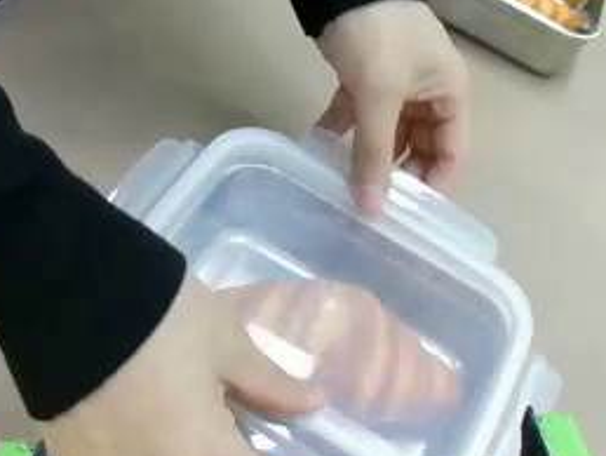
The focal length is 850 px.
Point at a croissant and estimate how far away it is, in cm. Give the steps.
Pixel: (379, 374)
Edges: (270, 283), (438, 419)
Size in pixels = √((438 − 270)² + (419 − 283)²) = 216 px
Real size ≈ 11.4 cm
Depth = focal length × real size / size in pixels = 850 × 11.4 / 216 = 44.9 cm
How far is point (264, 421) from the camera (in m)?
0.383
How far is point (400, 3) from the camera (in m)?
0.431
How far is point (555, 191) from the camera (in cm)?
58.8
